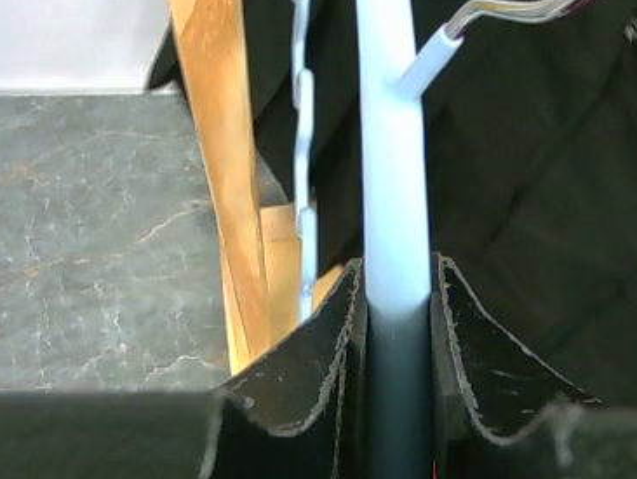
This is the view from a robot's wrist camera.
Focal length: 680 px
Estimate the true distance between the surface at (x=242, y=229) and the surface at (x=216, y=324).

34.8 centimeters

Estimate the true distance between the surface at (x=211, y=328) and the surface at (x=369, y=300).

51.4 centimeters

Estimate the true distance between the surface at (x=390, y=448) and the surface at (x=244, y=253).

20.9 centimeters

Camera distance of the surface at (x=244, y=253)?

30.9 centimeters

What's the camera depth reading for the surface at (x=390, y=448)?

10.6 centimeters

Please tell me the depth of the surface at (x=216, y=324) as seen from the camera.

61.7 centimeters

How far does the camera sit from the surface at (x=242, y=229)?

28.3 centimeters

